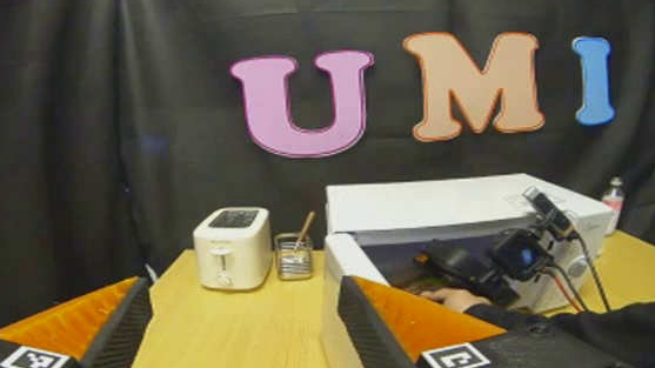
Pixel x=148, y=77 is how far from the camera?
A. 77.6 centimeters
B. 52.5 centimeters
A. 77.6 centimeters
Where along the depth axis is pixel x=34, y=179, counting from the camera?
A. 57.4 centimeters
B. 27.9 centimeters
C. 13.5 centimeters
A. 57.4 centimeters
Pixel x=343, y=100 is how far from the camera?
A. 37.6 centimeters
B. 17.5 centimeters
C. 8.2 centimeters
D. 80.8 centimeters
D. 80.8 centimeters
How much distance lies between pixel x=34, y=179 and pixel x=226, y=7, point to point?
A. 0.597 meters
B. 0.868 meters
A. 0.597 meters
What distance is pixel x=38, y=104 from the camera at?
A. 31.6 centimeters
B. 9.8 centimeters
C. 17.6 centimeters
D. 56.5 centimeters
D. 56.5 centimeters
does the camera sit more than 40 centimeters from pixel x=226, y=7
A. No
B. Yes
B. Yes
